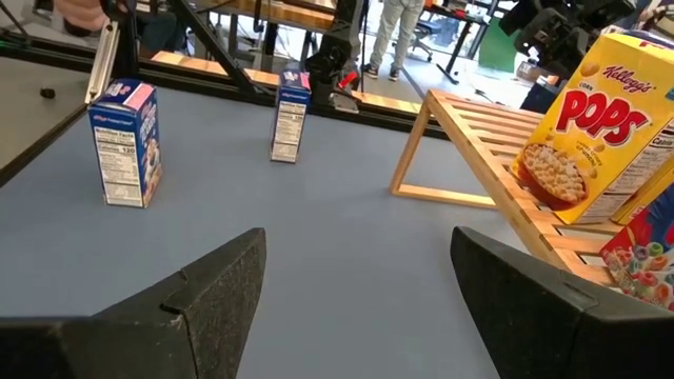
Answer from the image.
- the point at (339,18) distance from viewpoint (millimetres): 607
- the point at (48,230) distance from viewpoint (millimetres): 340
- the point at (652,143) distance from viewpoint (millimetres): 212
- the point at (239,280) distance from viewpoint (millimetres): 83
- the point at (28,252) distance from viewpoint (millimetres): 317
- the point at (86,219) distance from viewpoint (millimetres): 362
